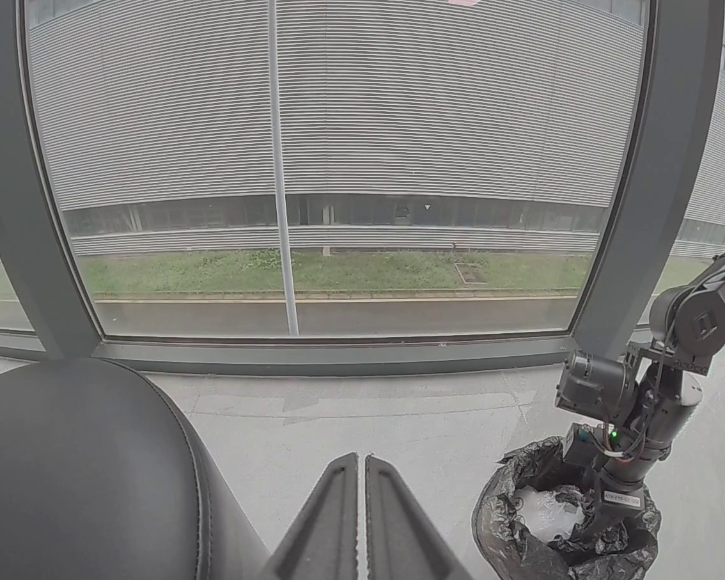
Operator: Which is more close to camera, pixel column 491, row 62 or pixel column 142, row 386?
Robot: pixel column 142, row 386
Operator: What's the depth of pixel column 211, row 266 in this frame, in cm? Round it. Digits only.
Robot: 73
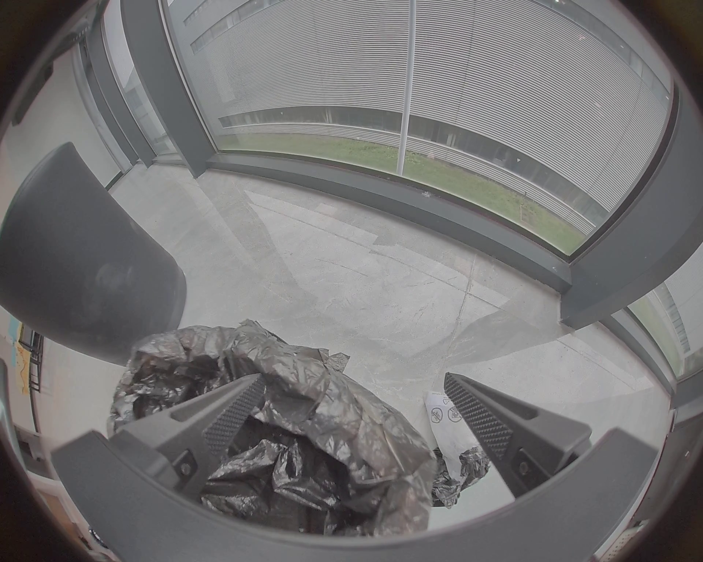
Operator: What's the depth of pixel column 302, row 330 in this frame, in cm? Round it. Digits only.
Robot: 33
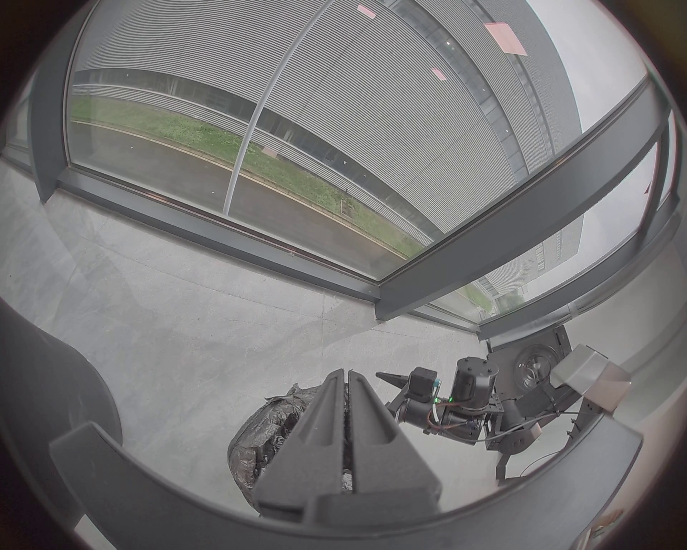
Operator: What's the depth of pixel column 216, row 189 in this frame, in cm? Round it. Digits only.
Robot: 42
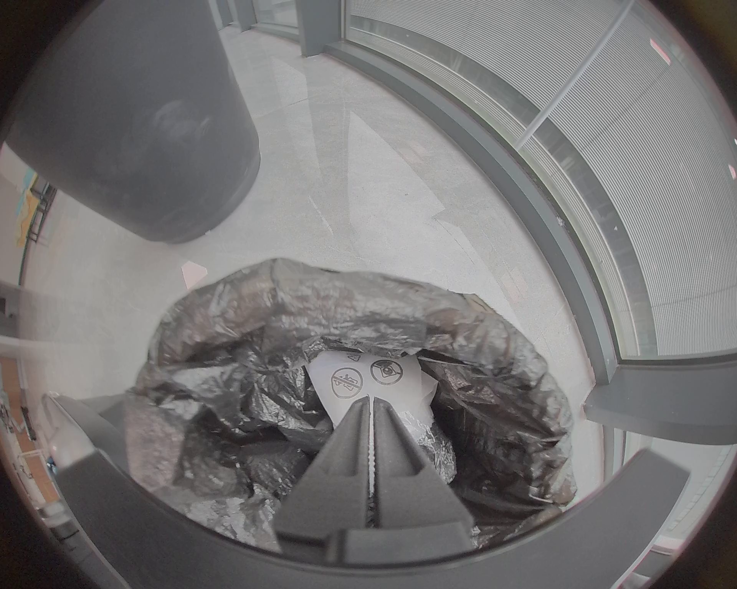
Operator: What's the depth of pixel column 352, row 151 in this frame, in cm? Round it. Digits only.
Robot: 34
